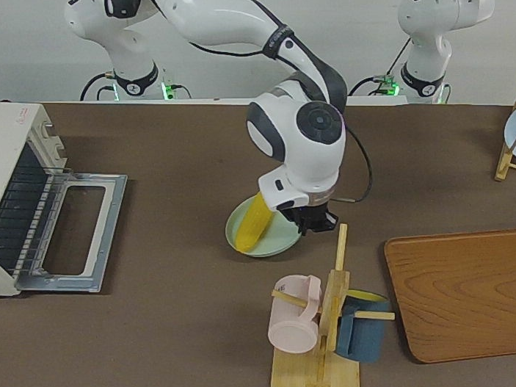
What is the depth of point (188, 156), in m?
1.135
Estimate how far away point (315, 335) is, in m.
0.682
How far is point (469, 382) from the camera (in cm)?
82.9
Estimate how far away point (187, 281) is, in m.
0.940
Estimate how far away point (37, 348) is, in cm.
85.4
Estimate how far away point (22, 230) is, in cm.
96.5
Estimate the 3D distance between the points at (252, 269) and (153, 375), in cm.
27.8
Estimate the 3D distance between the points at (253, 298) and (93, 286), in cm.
31.8
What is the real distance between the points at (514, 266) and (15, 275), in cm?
102.8
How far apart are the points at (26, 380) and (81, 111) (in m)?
0.686
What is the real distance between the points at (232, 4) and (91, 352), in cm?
67.9
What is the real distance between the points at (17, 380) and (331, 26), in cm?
152.8
